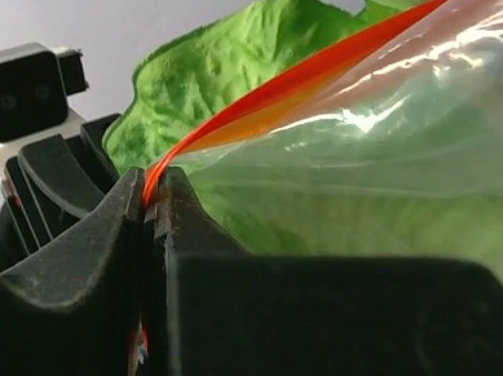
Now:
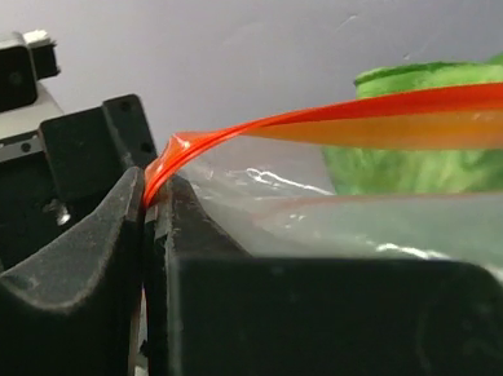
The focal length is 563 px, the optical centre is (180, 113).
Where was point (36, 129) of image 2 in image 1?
moved
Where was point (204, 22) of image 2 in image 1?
[113, 33]
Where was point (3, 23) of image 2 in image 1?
out of view
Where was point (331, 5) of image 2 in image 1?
out of view
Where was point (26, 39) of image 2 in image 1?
moved
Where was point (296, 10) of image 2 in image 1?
out of view
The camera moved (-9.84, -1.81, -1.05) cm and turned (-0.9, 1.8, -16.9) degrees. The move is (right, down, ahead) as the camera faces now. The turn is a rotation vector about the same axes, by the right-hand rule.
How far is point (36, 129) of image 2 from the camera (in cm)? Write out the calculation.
Same point in image 1: it moved, so can't triangulate
Depth ~ 33.0 cm
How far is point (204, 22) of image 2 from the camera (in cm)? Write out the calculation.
Same point in image 1: (113, 33)
Lens distortion: small
Without the rotation = (113, 33) rotated by (0.9, -1.8, 16.9) degrees = (123, 5)
Disparity in x = 123 - 204 = -81 px
Pixels from centre = 123 - 180 = -57 px
Depth = (focal length * move right - pixels from centre * move ahead) / disparity = (563 * (-9.84) - (-57) * (-1.05)) / (-81) = (-5539.92 - 59.85) / (-81) = -5599.77 / (-81) = 69.1 cm
